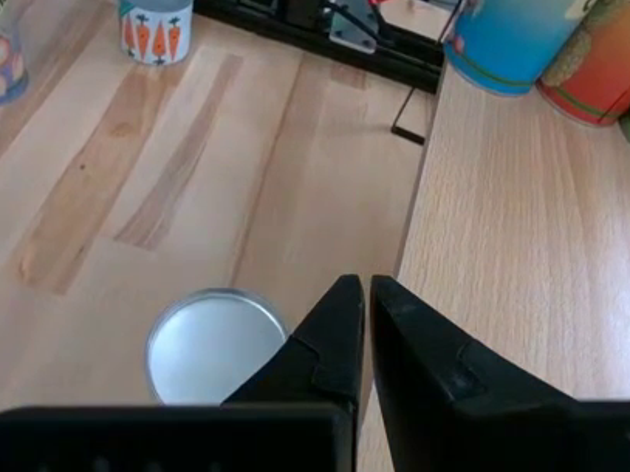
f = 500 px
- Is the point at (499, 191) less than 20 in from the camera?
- Yep.
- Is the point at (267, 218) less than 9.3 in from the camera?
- Nope.
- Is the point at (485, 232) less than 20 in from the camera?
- Yep.
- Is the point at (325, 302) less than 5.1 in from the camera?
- Yep.
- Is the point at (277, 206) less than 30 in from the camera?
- Yep.
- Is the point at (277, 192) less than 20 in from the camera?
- Yep.
